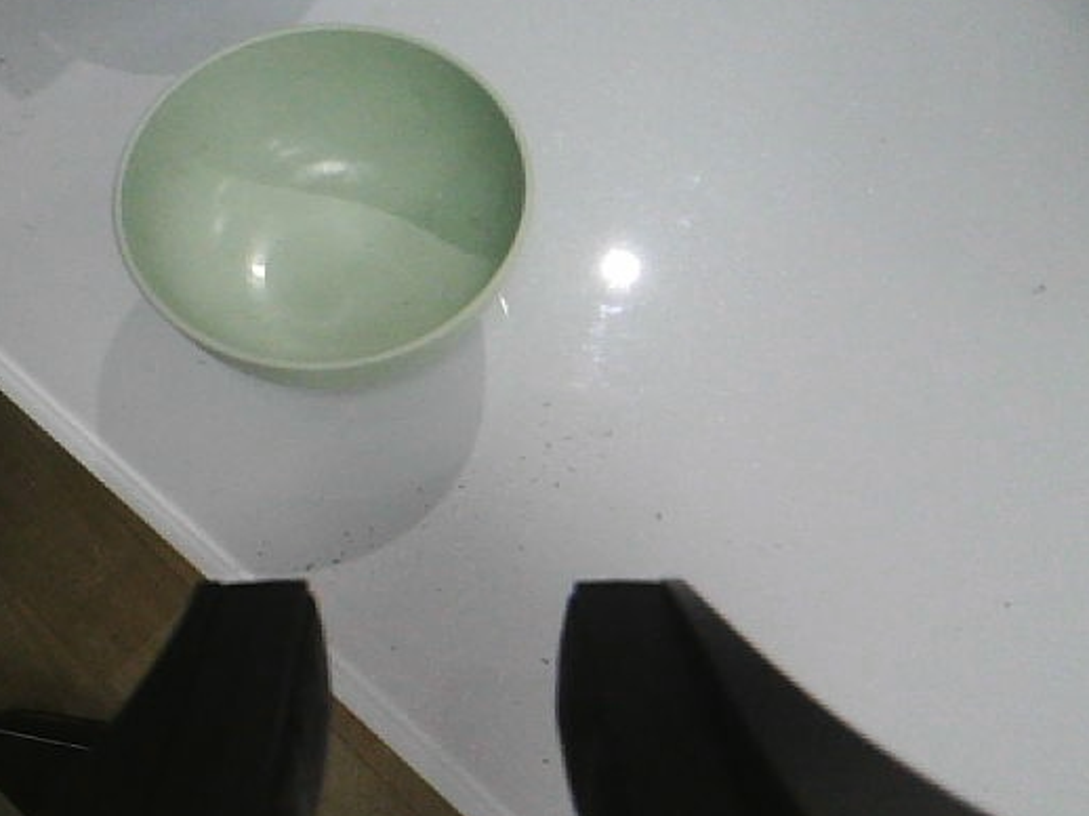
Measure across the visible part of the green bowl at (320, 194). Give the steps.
Physical size: about 12.8 cm
Edge pixels: (118, 199), (522, 199)
Size in the image = 522 - 118 = 404 px
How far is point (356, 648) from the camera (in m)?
0.33
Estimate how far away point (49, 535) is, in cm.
111.5
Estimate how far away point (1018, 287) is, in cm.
37.8
